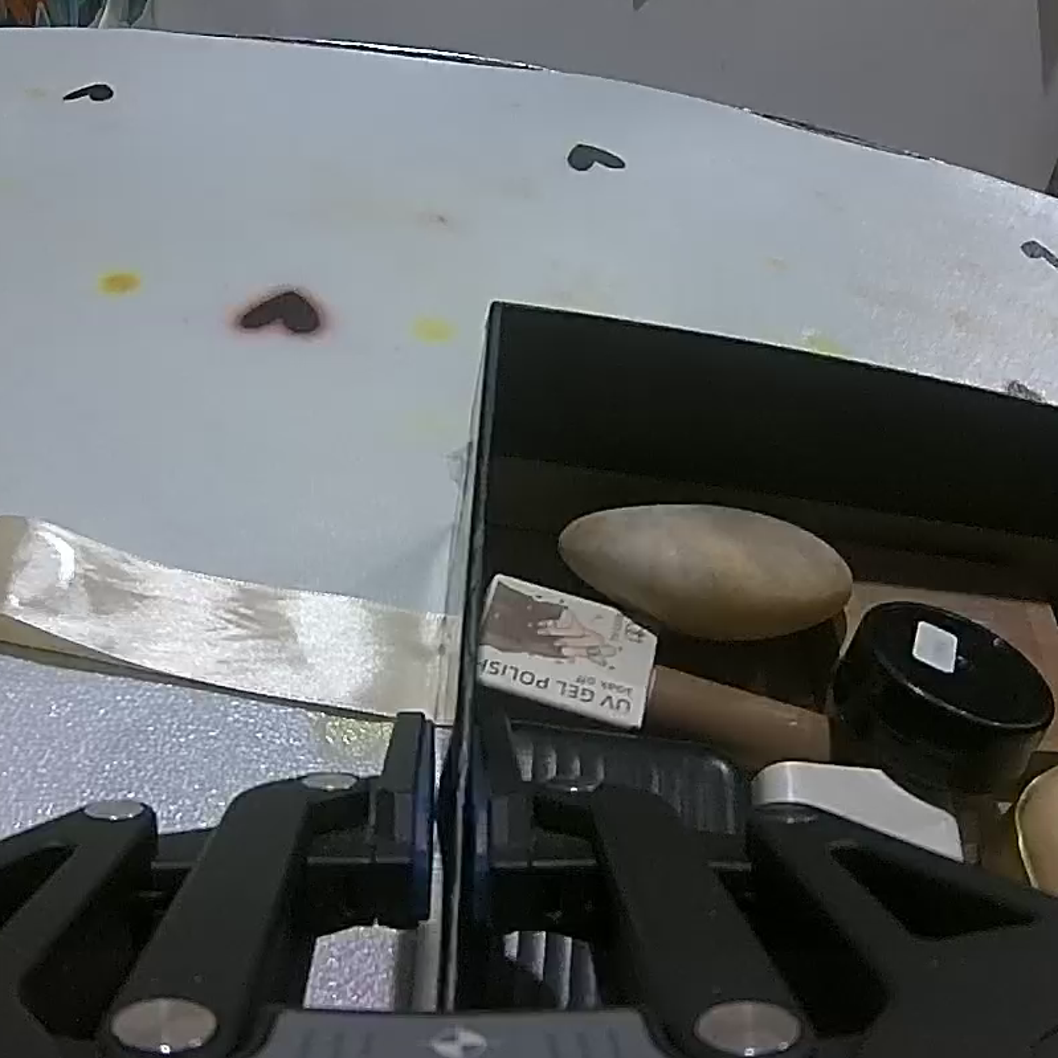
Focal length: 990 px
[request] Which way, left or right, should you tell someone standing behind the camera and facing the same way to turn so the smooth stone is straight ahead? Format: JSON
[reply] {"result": "right"}
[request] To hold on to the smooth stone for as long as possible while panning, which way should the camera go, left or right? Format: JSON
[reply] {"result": "right"}
